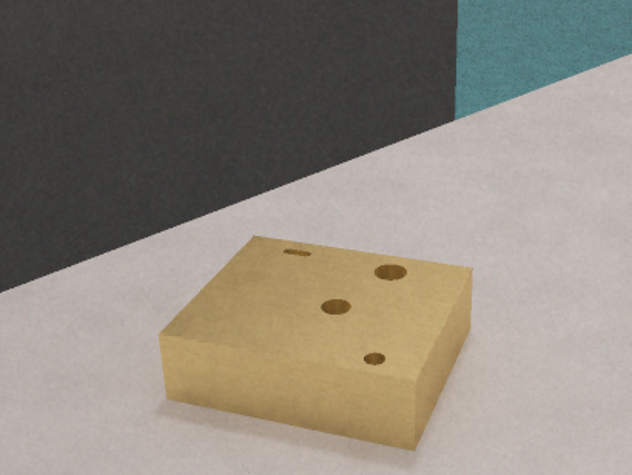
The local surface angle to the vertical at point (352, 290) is 90 degrees.
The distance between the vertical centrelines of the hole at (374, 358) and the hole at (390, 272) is 81 mm.
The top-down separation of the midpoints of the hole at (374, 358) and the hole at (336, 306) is 50 mm.
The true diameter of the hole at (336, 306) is 15 mm.
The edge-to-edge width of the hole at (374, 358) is 10 mm.
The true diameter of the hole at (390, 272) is 18 mm.
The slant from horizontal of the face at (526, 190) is 0 degrees.
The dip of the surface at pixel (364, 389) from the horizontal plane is 90 degrees.
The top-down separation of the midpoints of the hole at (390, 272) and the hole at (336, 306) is 45 mm.
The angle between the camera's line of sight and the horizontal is 27 degrees.
